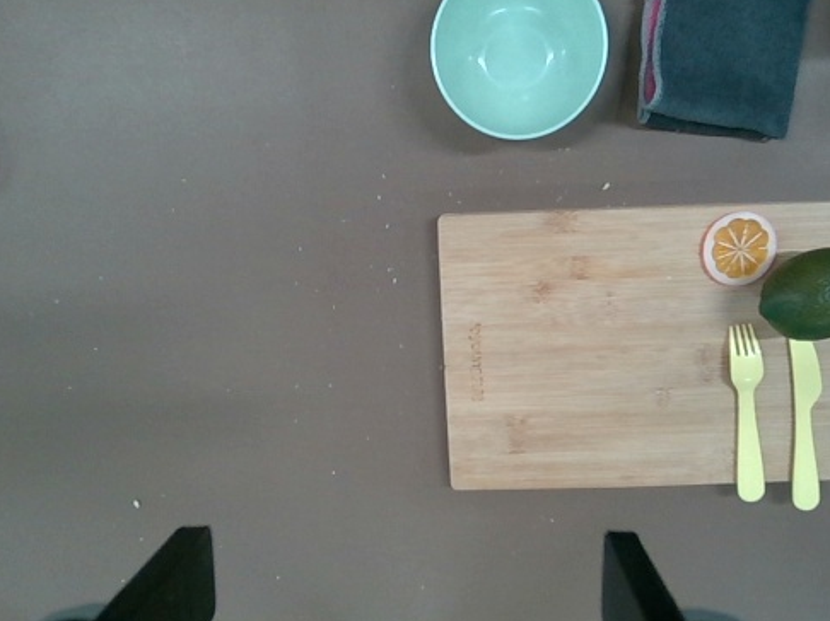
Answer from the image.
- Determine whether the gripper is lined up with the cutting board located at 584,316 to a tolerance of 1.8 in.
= No.
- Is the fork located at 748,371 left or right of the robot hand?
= right
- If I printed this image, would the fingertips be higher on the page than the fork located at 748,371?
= No.
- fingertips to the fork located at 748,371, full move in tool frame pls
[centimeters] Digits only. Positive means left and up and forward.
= (-25, -3, 36)
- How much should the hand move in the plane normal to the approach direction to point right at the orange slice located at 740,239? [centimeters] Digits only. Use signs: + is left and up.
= (-23, 7)
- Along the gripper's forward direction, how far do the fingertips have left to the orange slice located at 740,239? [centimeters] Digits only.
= 35
